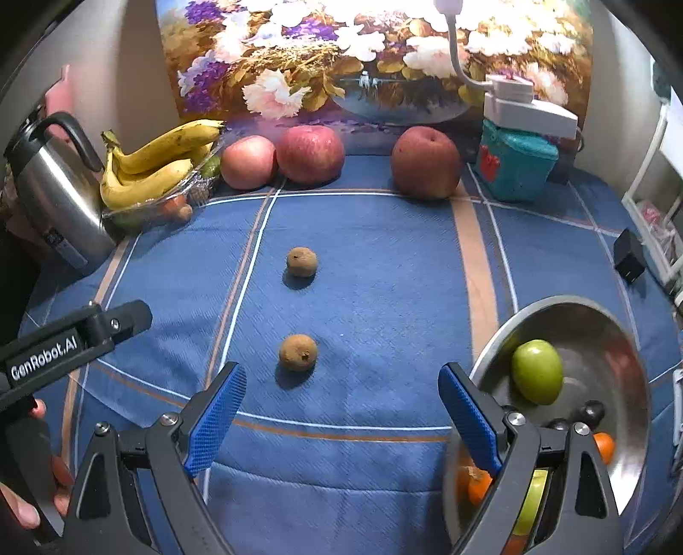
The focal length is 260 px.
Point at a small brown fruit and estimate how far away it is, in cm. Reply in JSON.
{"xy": [298, 352], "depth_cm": 17.0}
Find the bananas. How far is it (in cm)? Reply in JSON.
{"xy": [150, 171], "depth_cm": 26.0}
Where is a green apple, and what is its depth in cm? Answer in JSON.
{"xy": [537, 372], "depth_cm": 13.4}
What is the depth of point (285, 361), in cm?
17.0
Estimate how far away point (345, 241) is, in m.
0.237
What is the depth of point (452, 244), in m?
0.226
